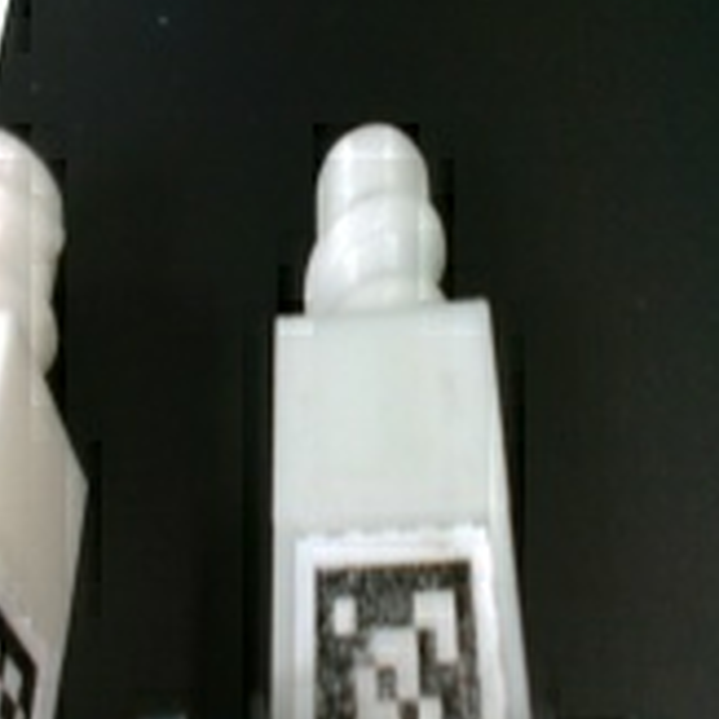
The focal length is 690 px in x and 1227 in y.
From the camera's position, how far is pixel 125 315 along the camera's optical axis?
0.437 ft

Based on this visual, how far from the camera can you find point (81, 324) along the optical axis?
13.3 cm

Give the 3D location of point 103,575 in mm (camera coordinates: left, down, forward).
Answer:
(43, 20, 116)

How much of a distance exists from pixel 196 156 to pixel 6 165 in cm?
3.9

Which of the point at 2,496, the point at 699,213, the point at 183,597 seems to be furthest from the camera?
the point at 699,213

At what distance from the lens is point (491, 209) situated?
0.139m

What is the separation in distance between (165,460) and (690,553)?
9.0 cm

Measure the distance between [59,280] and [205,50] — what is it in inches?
1.68

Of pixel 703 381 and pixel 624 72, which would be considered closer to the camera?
pixel 703 381

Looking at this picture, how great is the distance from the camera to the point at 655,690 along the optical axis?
108mm

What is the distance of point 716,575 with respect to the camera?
11.4 cm

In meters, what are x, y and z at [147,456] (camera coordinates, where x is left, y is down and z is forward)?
(0.038, 0.010, 0.123)

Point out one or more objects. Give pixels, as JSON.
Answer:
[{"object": "white leg", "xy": [394, 531]}]

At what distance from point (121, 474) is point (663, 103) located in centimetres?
11.5

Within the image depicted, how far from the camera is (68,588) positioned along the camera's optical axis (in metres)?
0.112

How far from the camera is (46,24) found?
0.159 meters

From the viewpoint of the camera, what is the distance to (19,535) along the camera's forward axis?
97 millimetres

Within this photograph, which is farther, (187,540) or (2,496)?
(187,540)
